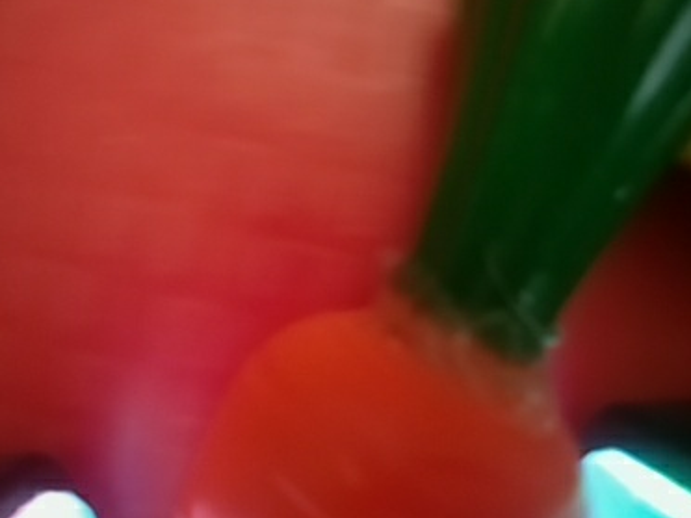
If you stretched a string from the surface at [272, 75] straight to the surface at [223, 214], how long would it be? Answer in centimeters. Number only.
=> 2.0
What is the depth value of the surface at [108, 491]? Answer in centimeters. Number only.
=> 8.6
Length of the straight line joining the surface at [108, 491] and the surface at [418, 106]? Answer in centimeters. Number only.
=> 6.9
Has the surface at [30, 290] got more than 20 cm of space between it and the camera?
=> no
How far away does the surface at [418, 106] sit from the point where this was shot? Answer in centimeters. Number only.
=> 8.3
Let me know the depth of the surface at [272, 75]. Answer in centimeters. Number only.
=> 8.3
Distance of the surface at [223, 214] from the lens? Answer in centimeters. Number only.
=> 8.4
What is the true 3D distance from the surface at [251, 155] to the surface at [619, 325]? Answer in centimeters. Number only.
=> 5.7
